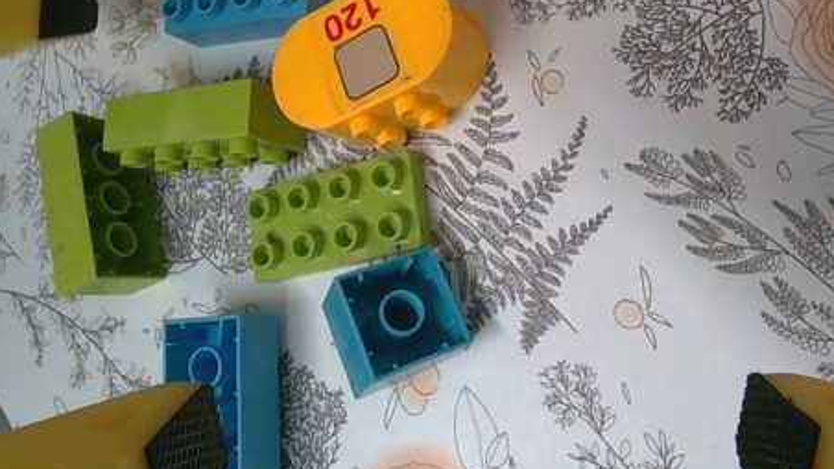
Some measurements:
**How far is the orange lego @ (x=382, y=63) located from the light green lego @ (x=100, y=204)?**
Roughly 12 cm in a straight line.

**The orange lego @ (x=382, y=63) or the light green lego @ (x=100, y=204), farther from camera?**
Looks like the light green lego.

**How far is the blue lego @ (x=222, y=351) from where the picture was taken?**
Its depth is about 23 cm.

